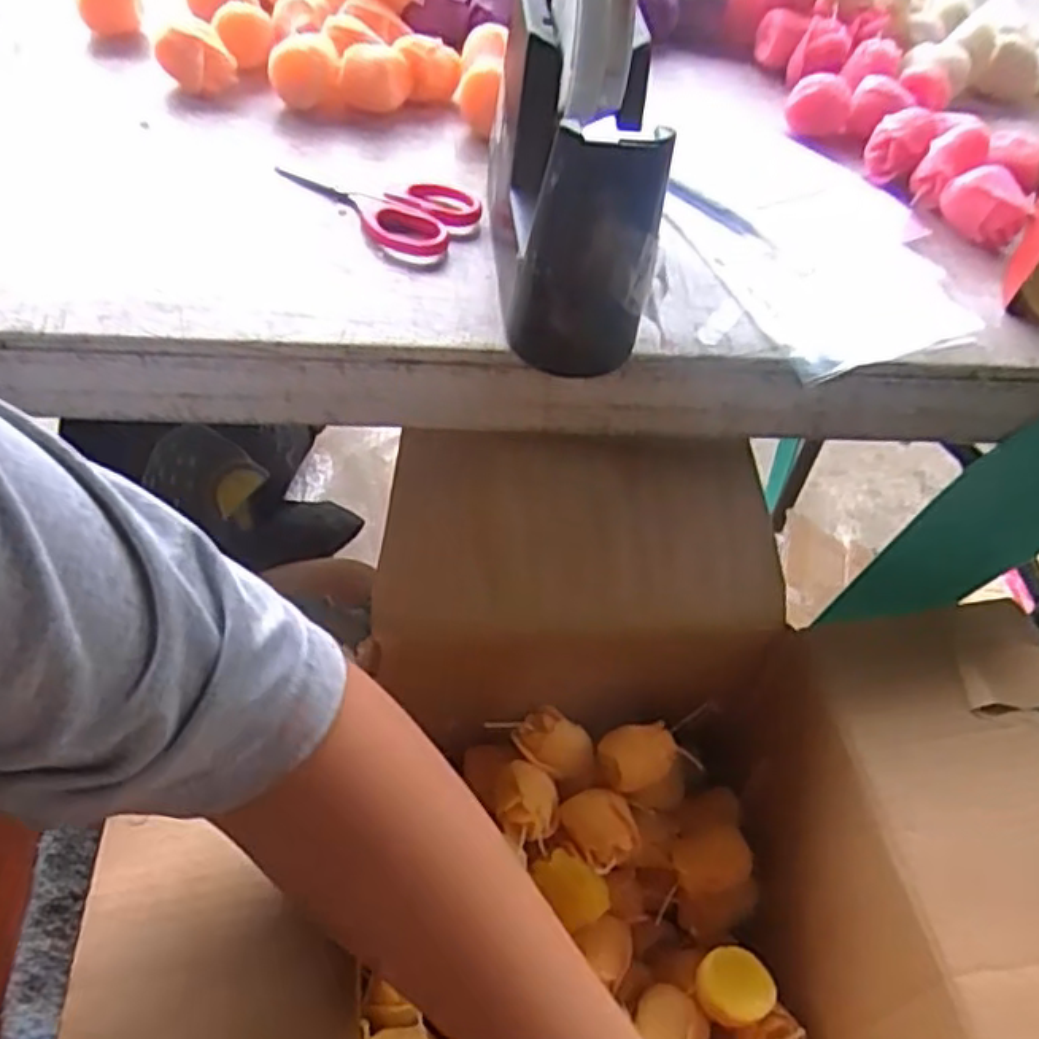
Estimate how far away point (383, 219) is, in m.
0.460
